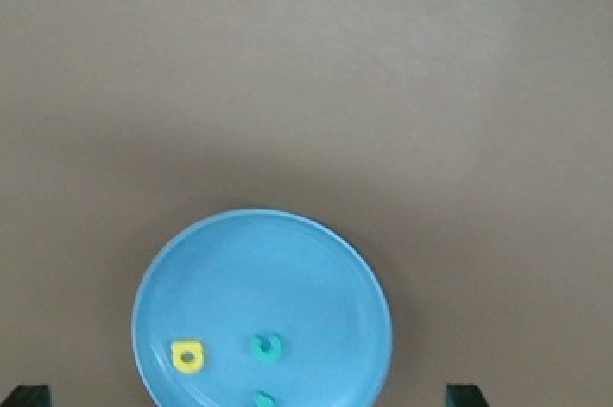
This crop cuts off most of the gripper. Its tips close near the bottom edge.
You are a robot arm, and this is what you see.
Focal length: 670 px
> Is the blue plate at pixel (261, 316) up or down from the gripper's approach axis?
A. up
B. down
B. down
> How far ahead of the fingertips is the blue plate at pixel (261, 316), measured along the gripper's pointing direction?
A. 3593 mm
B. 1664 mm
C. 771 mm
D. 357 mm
D. 357 mm
